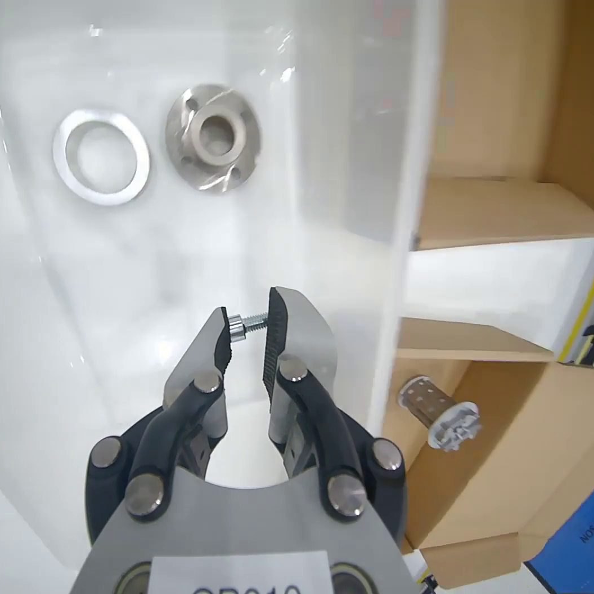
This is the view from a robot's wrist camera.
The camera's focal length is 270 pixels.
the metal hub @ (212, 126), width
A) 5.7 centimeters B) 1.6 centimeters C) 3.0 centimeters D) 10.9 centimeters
A
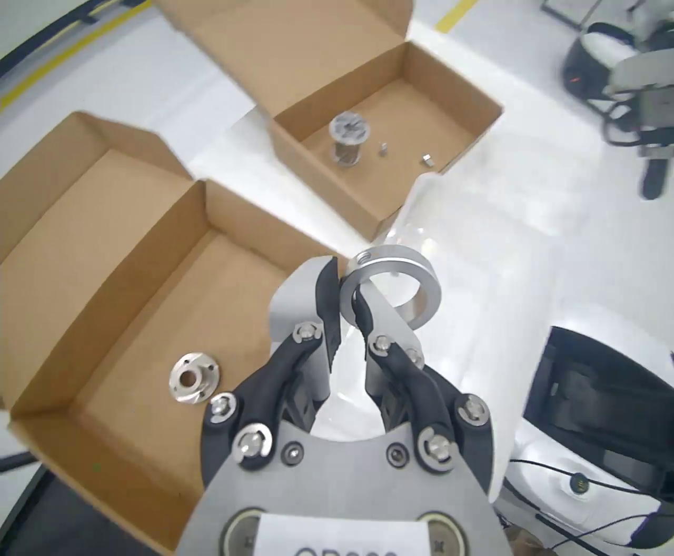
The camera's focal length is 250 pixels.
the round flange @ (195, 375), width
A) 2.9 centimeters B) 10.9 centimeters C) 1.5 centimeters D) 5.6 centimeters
D
